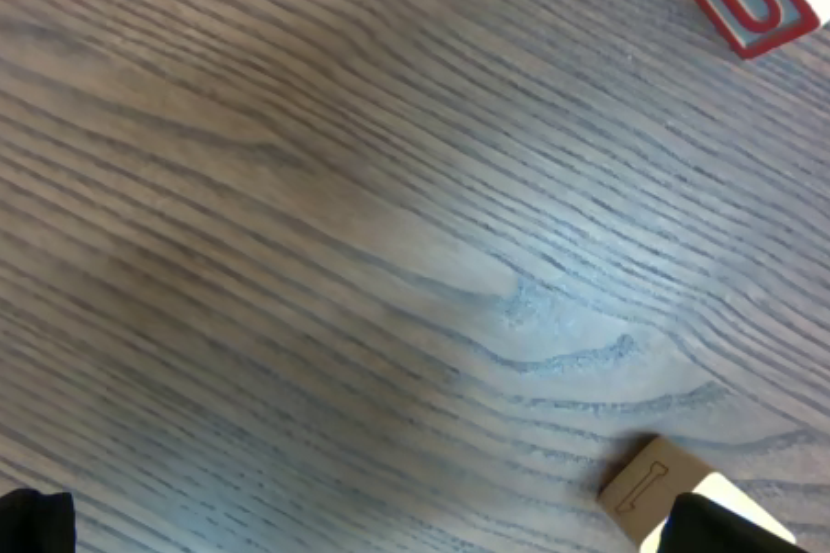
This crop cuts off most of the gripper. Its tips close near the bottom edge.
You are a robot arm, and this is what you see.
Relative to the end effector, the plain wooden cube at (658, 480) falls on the right.
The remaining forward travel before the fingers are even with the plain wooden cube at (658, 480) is 2 inches.
